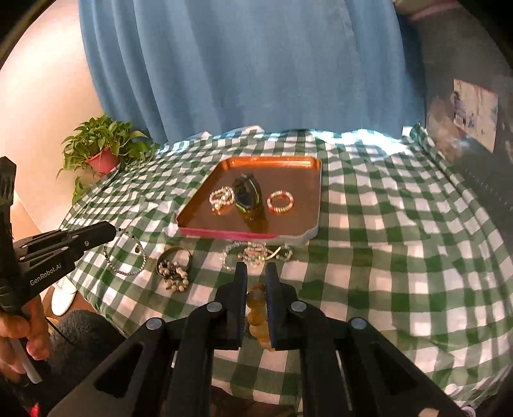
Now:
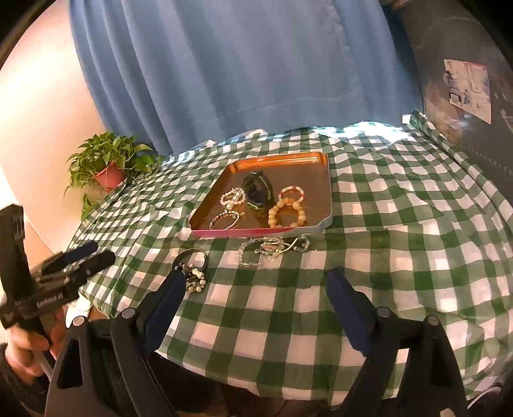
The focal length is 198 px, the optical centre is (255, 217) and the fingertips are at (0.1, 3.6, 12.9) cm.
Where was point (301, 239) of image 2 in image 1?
[284, 249]
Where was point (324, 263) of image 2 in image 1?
[304, 275]
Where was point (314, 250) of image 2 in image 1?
[296, 260]
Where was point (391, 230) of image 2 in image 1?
[375, 248]
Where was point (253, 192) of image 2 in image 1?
[242, 194]
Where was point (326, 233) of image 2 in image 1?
[310, 244]
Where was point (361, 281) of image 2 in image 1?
[338, 297]
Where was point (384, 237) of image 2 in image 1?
[367, 255]
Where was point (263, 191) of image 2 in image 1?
[252, 194]
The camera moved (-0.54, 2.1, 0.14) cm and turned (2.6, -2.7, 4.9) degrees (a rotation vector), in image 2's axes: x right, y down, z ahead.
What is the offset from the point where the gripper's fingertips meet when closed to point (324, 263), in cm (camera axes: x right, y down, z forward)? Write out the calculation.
Match in image 1: (304, 275)
Lens distortion: small
With the camera's turn undone = (304, 275) rotated by (-2.6, 2.7, -4.9) degrees = (320, 281)
Shift in y = 281 - 263 = 18 px
Pixels from centre = 281 - 217 = 64 px
Depth = (focal length × move down - pixels from centre × move ahead) / shift = (198 × 2.1 - 64 × 0.14) / 18 = (415.8 - 8.96) / 18 = 406.84 / 18 = 22.6 cm
Right of the camera ≈ 8.4 cm
Down from the camera ≈ 5.5 cm
Offset = (right, down, depth) - fingertips = (8.4, 5.5, 22.6) - (0.1, 3.6, 12.9) = (8.3, 1.9, 9.7) cm
Is that point where the fingertips would close? no
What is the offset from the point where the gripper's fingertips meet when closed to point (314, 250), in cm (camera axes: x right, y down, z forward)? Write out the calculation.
Match in image 1: (296, 260)
Lens distortion: small
With the camera's turn undone = (296, 260) rotated by (-2.6, 2.7, -4.9) degrees = (310, 266)
Shift in y = 266 - 250 = 16 px
Pixels from centre = 266 - 217 = 49 px
Depth = (focal length × move down - pixels from centre × move ahead) / shift = (198 × 2.1 - 49 × 0.14) / 16 = (415.8 - 6.86) / 16 = 408.94 / 16 = 25.6 cm
Right of the camera ≈ 7.9 cm
Down from the camera ≈ 4.4 cm
Offset = (right, down, depth) - fingertips = (7.9, 4.4, 25.6) - (0.1, 3.6, 12.9) = (7.8, 0.8, 12.7) cm
Is that point where the fingertips would close? no
